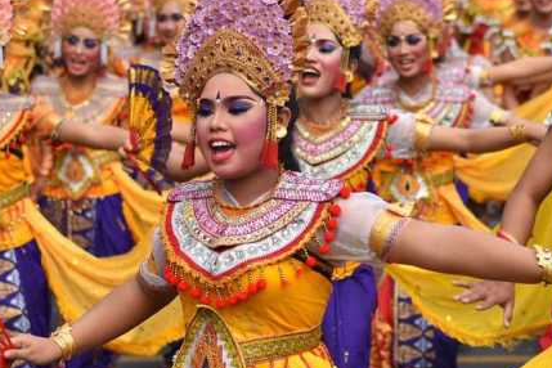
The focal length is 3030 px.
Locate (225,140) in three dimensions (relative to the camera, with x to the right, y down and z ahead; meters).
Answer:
(-0.14, -0.12, 8.59)

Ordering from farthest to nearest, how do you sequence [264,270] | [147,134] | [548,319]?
1. [548,319]
2. [147,134]
3. [264,270]

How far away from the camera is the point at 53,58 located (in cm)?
1749

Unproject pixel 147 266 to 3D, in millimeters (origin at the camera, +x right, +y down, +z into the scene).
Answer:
(-385, 249, 9096)

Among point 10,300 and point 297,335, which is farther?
point 10,300

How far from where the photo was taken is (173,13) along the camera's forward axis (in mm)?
20355

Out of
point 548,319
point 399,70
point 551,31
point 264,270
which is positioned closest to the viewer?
point 264,270

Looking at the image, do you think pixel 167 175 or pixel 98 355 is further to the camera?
pixel 98 355

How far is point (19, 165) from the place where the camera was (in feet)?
44.8

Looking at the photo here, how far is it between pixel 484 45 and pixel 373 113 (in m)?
12.5

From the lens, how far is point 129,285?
9.17 meters

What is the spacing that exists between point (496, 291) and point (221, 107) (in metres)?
1.81

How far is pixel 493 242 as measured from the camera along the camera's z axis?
26.8ft

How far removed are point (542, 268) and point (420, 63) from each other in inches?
304

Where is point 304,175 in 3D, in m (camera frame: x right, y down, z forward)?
(0.08, -0.02, 8.95)

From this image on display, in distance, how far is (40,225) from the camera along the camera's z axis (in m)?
13.5

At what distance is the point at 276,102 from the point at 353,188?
14.2ft

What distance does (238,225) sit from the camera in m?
8.65

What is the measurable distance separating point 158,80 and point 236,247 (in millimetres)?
1779

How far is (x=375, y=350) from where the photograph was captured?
590 inches

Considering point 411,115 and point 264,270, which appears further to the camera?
point 411,115

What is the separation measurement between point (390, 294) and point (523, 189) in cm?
390

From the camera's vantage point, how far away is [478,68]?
55.9 ft
